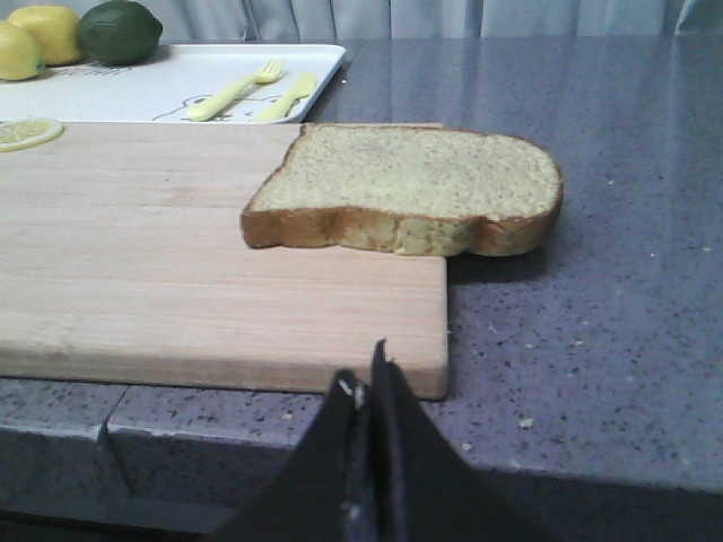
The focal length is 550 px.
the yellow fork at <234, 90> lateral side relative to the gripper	left
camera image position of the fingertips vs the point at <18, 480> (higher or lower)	higher
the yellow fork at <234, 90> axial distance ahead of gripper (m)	0.411
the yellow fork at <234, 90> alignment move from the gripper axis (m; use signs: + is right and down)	[-0.114, -0.036]
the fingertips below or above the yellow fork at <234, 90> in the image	below
